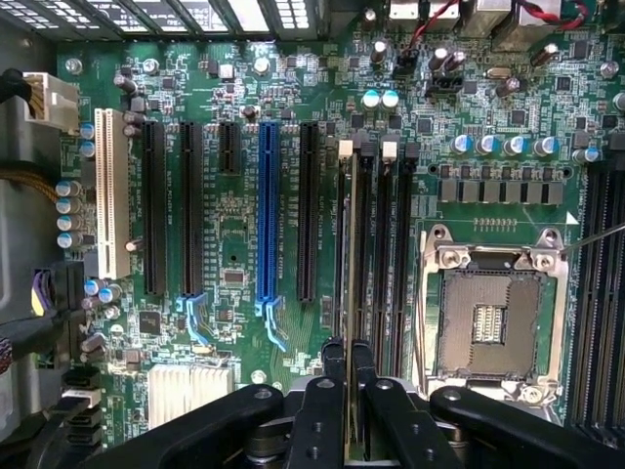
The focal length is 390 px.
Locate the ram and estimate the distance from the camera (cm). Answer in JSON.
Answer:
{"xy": [350, 245], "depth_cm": 19.7}

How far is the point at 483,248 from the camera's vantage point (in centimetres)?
19.3

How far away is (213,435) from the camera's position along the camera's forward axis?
86mm

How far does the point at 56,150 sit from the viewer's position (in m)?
0.20

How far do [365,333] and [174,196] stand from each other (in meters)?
0.12

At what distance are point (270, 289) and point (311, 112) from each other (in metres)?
0.09

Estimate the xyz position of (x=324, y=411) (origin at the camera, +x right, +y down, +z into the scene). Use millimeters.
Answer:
(3, 41, 92)

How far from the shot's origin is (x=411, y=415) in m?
0.09

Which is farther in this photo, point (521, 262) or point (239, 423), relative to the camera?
point (521, 262)

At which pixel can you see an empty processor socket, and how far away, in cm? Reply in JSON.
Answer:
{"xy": [487, 321], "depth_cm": 20.0}

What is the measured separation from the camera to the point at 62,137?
8.06 inches

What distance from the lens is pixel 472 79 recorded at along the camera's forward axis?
19.0cm

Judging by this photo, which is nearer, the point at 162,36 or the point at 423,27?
the point at 423,27

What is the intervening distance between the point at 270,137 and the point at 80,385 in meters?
0.17

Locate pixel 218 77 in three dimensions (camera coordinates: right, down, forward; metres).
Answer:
(-0.048, -0.083, 0.198)

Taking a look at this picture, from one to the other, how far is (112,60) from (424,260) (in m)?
0.19

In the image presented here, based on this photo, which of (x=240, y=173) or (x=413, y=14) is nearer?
(x=413, y=14)

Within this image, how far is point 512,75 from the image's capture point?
189 mm

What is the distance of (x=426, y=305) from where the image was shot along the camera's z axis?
0.659 feet
